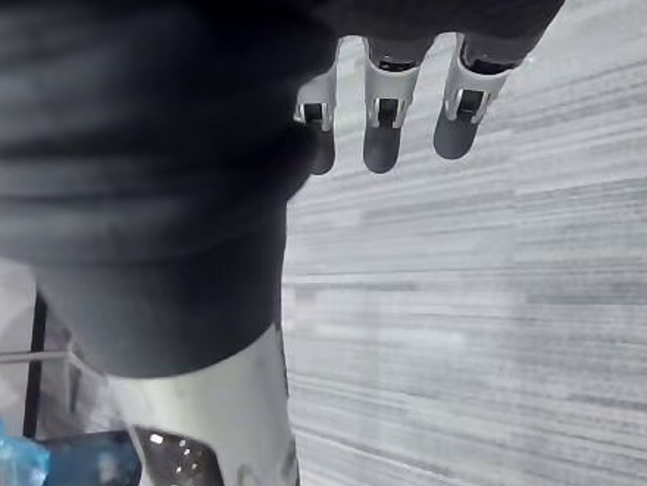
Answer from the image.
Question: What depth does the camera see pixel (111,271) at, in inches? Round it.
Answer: ~2 inches

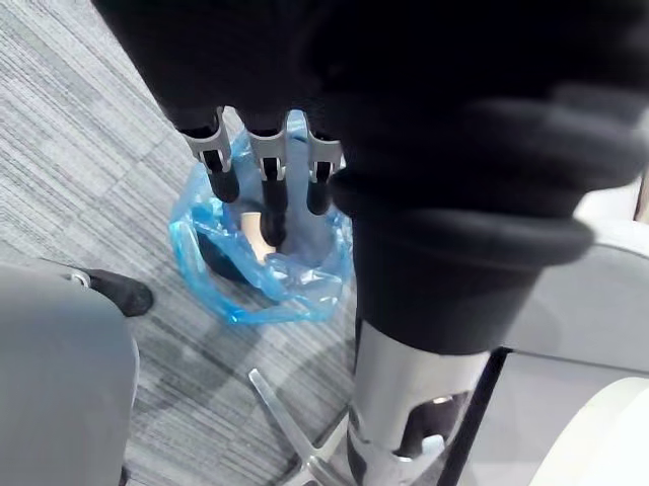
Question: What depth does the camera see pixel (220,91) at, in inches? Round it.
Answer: ~3 inches

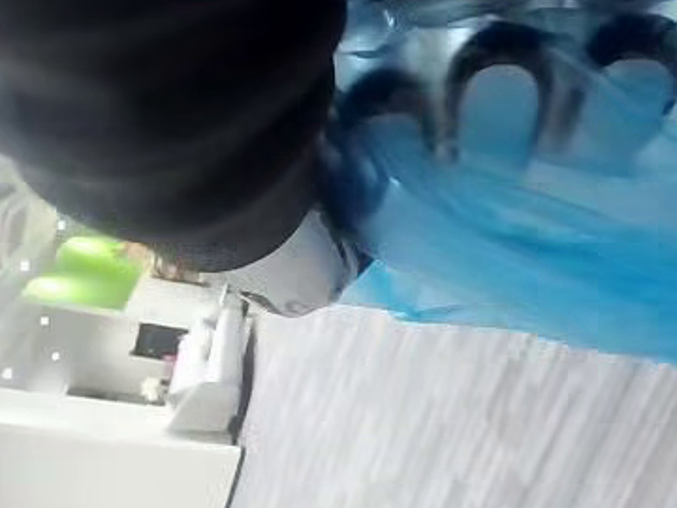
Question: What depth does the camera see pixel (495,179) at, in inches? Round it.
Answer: ~6 inches

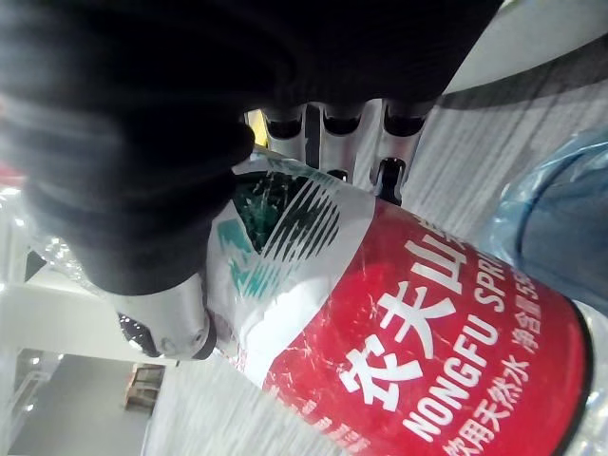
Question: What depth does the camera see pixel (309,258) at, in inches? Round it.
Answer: ~3 inches

